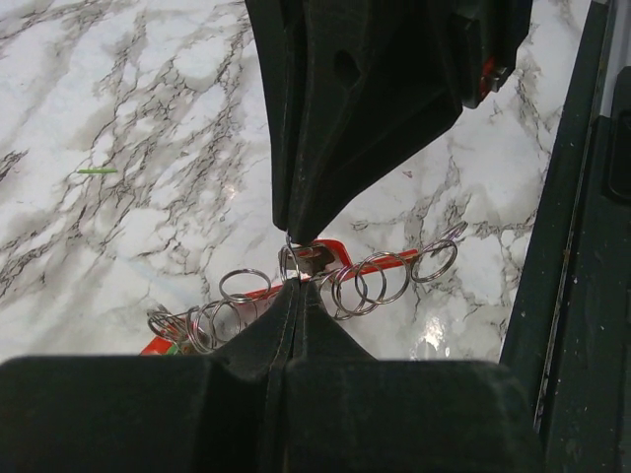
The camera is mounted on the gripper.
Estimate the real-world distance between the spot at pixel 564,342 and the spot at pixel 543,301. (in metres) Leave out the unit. 0.031
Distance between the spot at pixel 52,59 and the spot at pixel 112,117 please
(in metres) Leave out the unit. 0.096
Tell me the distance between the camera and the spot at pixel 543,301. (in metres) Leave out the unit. 0.279
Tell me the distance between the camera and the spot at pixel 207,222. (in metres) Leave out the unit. 0.280
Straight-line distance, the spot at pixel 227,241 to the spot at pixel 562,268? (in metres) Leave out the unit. 0.255
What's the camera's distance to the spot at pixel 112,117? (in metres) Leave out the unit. 0.319
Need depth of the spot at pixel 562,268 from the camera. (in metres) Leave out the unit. 0.296
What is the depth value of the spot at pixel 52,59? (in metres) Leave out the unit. 0.346
